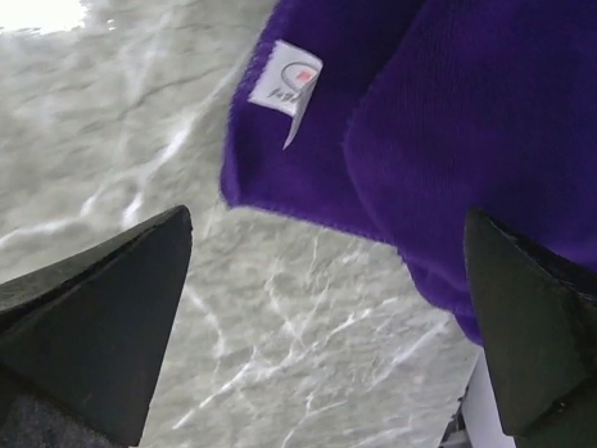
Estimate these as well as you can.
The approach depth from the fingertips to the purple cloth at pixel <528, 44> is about 4.7 cm.
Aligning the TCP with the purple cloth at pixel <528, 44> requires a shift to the right.
